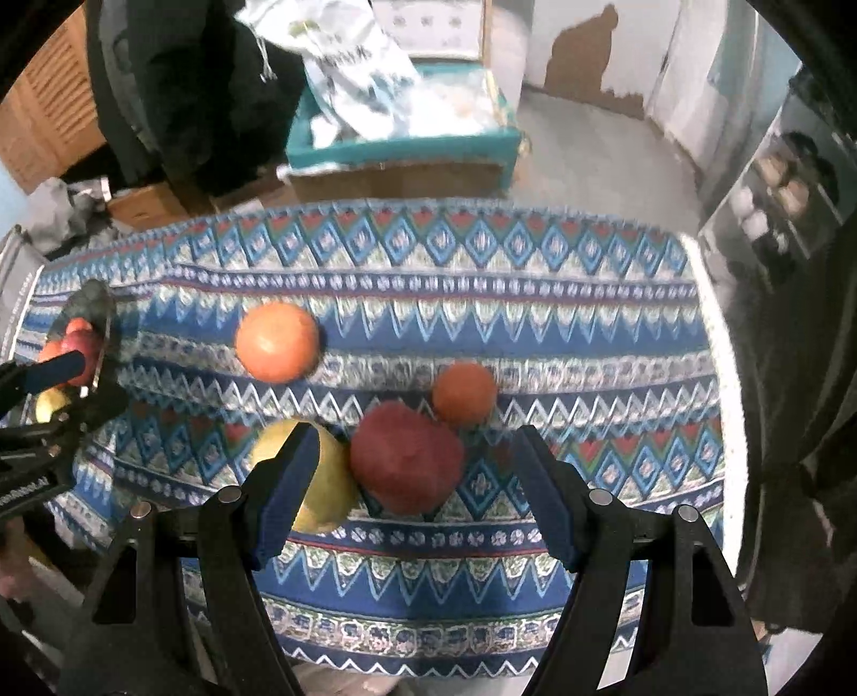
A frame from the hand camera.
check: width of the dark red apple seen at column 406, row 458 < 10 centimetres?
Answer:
yes
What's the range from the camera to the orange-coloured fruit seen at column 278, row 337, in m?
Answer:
0.214 metres
